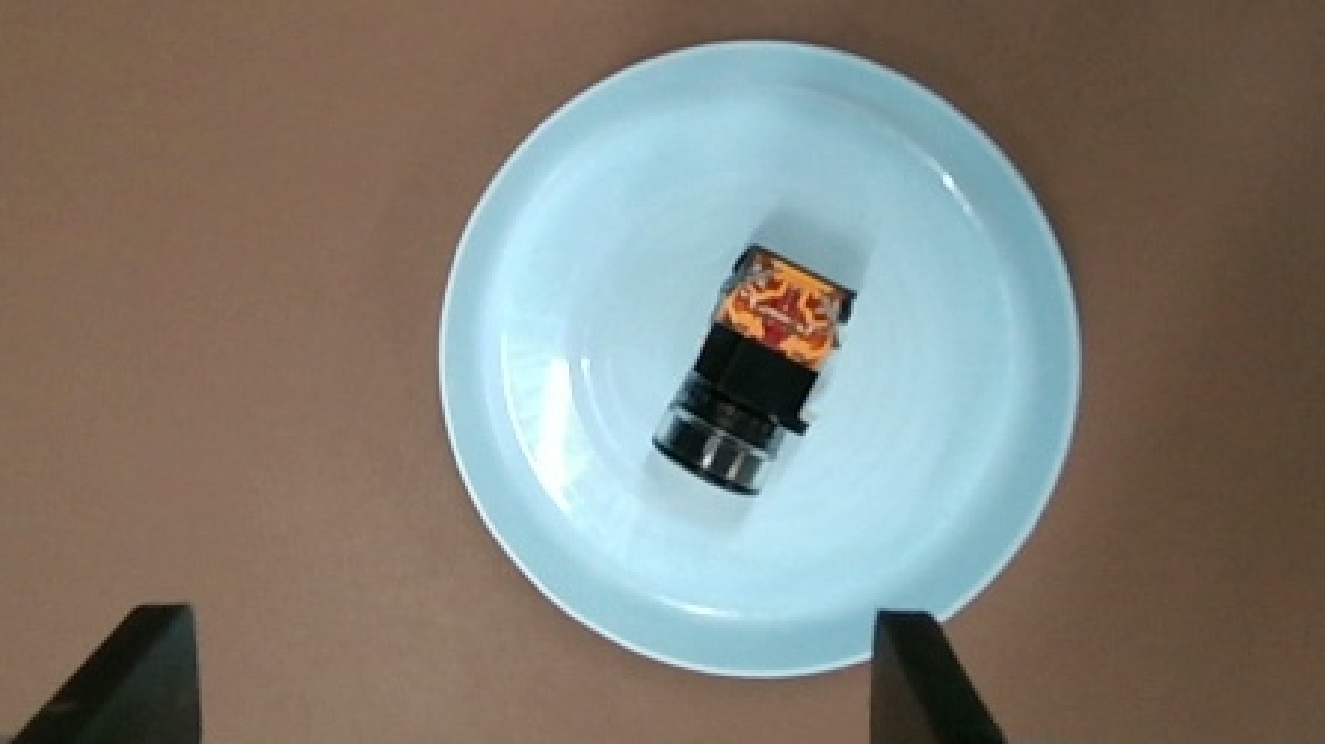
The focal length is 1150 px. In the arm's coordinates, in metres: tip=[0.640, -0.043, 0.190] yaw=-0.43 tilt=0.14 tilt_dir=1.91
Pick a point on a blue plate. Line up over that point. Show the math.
Blue plate: pixel (603, 241)
Going straight down, the gripper lands at: (638, 448)
Gap right in the picture ≈ -0.009 m
Gap up in the picture ≈ 0.064 m
Picture right, in the arm's axes = (cos(yaw), sin(yaw)) = (cos(-0.43), sin(-0.43)) = (0.909, -0.417)
Picture up, in the arm's axes = (-sin(yaw), cos(yaw)) = (0.417, 0.909)
Move = gap right * picture right + gap up * picture up = -0.009 * (0.909, -0.417) + 0.064 * (0.417, 0.909) = (0.019, 0.062) m
New position = tip + move = (0.640, -0.043) + (0.019, 0.062) = (0.659, 0.019) m
Distance to move = sqrt(0.019^2 + 0.062^2) = 0.065 m
Already lined up (within 0.02 m)? 0.065 >= 0.02, so no
